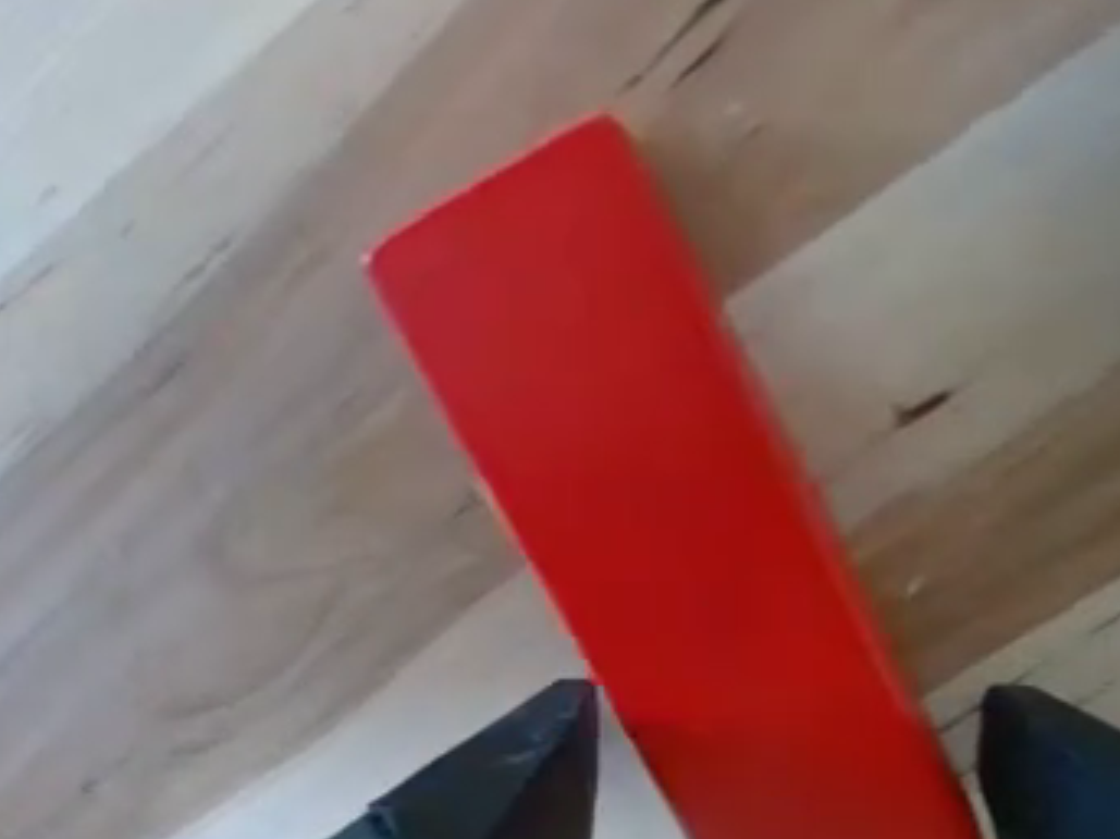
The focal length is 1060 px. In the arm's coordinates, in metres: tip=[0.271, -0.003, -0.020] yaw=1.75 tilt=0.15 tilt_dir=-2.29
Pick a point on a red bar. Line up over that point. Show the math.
Red bar: at (661, 543)
Where the gripper would land: (814, 736)
Error right in the image ≈ -0.013 m
Error up in the image ≈ 0.024 m
Image right, in the arm's axes = (cos(yaw), sin(yaw)) = (cos(1.75), sin(1.75)) = (-0.178, 0.984)
Image up, in the arm's axes = (-sin(yaw), cos(yaw)) = (-0.984, -0.178)
Move = error right × image right + error up × image up = -0.013 × (-0.178, 0.984) + 0.024 × (-0.984, -0.178) = (-0.021, -0.017) m
Target = tip + move = (0.271, -0.003) + (-0.021, -0.017) = (0.250, -0.020) m
Length of the move = √((-0.021)² + (-0.017)²) = 0.027 m
Already lined up (within 0.02 m)? 0.027 ≥ 0.02, so no
